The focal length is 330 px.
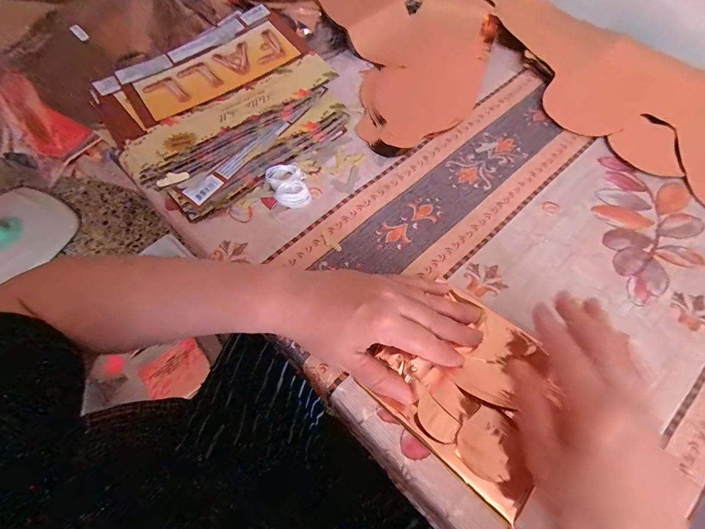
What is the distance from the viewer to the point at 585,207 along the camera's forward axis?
0.331m

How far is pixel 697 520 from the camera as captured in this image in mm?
218

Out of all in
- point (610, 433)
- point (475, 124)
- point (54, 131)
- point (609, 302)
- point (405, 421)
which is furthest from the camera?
point (54, 131)

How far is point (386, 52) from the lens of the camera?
485 millimetres

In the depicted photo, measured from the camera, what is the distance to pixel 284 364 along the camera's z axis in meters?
0.451

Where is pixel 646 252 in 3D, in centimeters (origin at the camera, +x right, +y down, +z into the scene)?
(27.0, -1.0, 30.6)

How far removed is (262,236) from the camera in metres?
0.319

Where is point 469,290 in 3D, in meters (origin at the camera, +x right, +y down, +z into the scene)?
(0.103, 0.023, 0.293)

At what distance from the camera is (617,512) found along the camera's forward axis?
0.164m

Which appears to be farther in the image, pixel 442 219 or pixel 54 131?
pixel 54 131

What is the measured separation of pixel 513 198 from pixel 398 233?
0.126 m

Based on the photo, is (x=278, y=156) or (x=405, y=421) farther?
(x=278, y=156)

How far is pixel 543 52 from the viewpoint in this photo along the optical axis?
41.9 cm

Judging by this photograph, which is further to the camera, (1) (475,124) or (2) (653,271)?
(1) (475,124)

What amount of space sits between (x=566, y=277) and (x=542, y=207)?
0.251ft

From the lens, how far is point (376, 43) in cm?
47.6

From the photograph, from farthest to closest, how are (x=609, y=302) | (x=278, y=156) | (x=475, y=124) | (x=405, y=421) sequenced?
1. (x=475, y=124)
2. (x=278, y=156)
3. (x=609, y=302)
4. (x=405, y=421)

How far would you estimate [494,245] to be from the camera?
314mm

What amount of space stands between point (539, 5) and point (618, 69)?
153 mm

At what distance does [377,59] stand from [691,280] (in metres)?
0.452

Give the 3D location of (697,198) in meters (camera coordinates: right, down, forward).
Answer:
(0.344, -0.065, 0.331)

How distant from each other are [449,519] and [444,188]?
279 millimetres

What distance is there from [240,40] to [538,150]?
0.356 m
